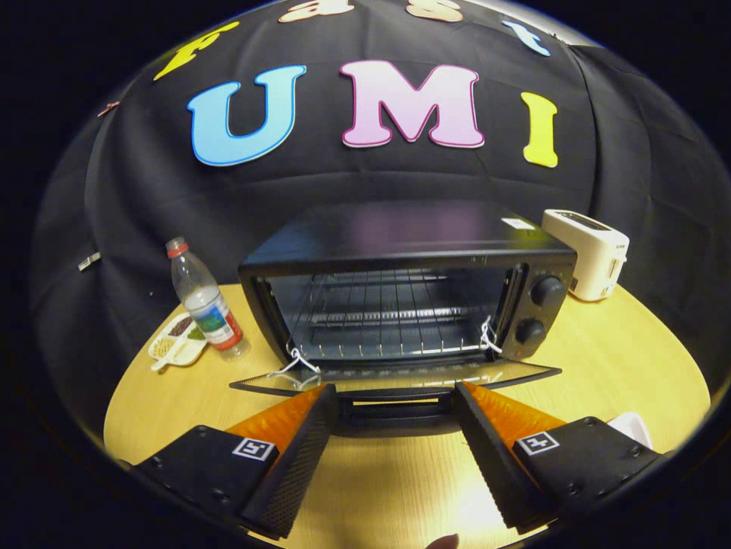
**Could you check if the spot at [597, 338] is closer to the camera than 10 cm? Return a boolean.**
false

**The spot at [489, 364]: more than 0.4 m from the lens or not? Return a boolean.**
false

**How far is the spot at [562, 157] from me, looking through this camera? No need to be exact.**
Estimated at 53 cm.

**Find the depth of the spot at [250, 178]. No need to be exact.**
Roughly 57 cm from the viewpoint.

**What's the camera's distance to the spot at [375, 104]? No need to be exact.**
Roughly 47 cm from the viewpoint.

